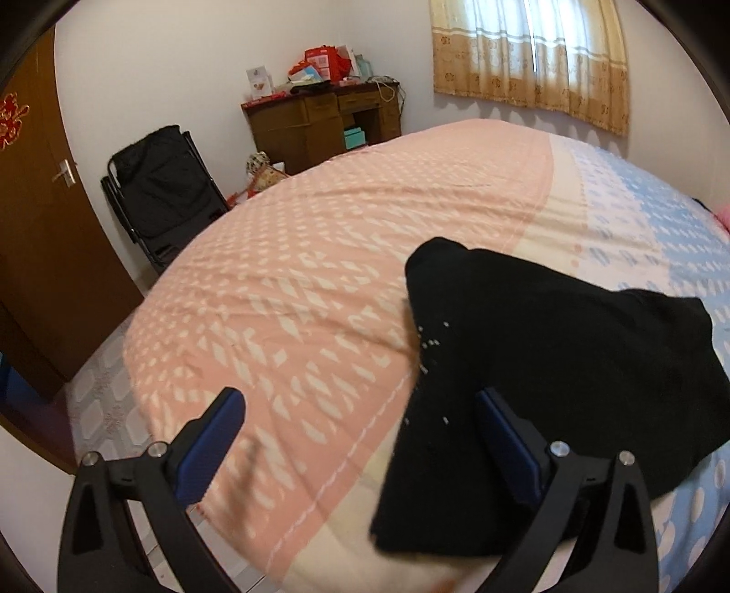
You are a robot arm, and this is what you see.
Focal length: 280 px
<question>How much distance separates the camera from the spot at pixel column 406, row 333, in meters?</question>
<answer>roughly 0.161 m</answer>
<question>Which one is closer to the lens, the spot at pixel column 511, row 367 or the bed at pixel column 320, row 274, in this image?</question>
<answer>the spot at pixel column 511, row 367</answer>
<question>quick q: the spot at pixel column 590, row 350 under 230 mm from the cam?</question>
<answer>yes</answer>
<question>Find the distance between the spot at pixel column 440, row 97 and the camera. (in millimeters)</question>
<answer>roughly 1654 mm</answer>
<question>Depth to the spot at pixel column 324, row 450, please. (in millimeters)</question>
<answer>roughly 117 mm</answer>
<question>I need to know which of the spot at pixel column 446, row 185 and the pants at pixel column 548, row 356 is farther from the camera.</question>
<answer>the spot at pixel column 446, row 185</answer>
